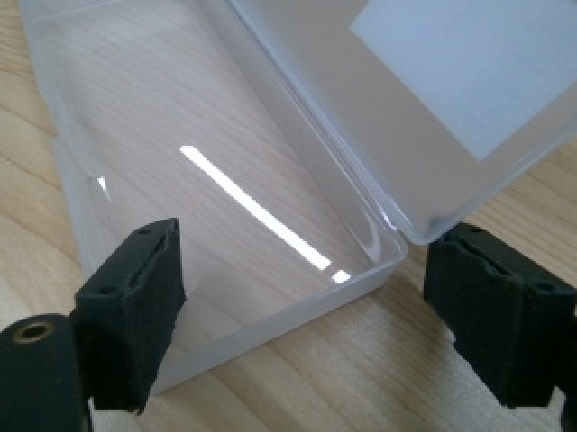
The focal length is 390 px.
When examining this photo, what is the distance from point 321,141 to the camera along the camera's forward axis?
0.383 feet

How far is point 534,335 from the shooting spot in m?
0.07

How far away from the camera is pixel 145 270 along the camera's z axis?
2.70 inches

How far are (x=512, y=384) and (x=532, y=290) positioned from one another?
0.057 ft

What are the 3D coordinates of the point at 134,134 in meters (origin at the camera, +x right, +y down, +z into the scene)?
(-0.050, -0.027, 0.124)

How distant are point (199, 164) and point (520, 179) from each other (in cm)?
10.4

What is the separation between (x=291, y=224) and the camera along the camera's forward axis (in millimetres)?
119

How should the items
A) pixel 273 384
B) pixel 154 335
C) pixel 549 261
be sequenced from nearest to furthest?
pixel 154 335 → pixel 273 384 → pixel 549 261

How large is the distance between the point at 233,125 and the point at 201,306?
0.197ft

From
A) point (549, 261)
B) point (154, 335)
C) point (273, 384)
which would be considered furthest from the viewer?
point (549, 261)

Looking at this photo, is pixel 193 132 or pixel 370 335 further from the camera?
pixel 193 132

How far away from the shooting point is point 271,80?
0.457 ft

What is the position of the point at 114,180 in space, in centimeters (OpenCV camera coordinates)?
(-5.0, -1.0, 11.1)

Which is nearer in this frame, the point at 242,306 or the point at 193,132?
the point at 242,306

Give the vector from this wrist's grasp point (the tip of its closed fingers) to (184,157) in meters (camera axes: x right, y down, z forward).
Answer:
(-0.035, -0.024, 0.005)

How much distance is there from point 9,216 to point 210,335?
2.93 inches

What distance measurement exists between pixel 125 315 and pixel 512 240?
0.361ft

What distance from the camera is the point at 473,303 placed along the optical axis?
0.248ft

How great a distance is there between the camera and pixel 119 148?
4.73 inches

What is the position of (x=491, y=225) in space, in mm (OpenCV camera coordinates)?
(62, 3, 122)

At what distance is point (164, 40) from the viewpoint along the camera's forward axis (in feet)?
0.53

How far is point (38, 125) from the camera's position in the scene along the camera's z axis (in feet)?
0.45

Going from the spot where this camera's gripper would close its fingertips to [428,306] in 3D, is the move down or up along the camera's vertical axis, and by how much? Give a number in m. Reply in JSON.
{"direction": "down", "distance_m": 0.018}

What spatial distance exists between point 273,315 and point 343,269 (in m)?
0.02

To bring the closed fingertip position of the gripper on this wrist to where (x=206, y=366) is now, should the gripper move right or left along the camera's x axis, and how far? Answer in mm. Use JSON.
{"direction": "left", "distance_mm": 24}

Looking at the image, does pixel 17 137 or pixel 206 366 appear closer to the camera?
pixel 206 366

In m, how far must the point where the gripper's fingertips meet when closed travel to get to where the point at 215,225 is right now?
0.03
